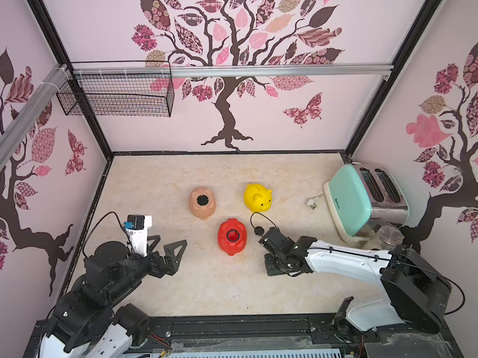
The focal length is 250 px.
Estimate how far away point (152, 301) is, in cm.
81.2
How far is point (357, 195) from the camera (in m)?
0.87
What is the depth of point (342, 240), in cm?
93.5
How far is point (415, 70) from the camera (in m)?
0.90
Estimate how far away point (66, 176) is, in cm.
93.6
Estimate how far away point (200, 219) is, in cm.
98.5
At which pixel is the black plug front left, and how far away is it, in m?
(202, 200), 0.951 m
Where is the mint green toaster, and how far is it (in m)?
(362, 199), 0.851 m
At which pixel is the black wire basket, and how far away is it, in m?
(144, 96), 0.827 m
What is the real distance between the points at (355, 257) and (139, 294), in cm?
66.4
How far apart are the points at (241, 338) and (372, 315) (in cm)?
36.7
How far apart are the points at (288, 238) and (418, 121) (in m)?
0.62
